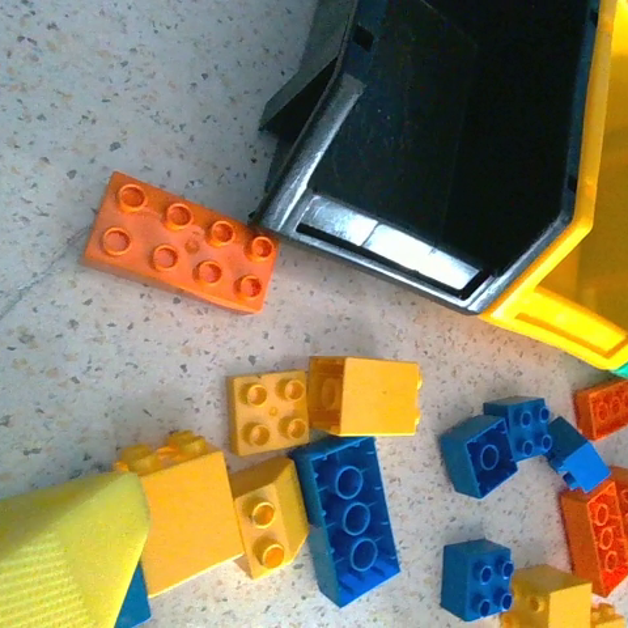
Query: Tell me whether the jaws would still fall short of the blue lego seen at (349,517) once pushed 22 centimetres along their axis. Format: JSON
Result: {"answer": false}
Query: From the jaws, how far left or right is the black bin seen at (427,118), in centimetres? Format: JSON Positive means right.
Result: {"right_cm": 1.6}
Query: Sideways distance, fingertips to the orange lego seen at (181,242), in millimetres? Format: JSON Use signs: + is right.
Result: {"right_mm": -78}
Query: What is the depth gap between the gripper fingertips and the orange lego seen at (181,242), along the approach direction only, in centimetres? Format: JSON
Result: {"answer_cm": 10.5}
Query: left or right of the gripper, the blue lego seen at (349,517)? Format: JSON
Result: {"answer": "left"}
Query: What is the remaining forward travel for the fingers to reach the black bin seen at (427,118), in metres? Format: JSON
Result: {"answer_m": 0.227}
